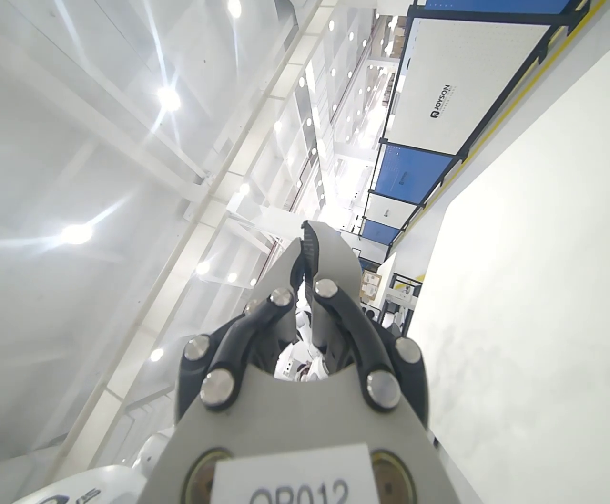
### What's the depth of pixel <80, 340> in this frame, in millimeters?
2584 mm

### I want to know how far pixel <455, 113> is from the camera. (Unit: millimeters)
2087 mm

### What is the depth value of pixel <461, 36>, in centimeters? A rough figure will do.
158 cm

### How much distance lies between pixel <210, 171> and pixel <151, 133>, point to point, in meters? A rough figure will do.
0.85 m

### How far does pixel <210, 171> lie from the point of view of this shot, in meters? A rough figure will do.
3.28 m

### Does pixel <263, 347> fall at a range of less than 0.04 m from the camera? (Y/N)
N

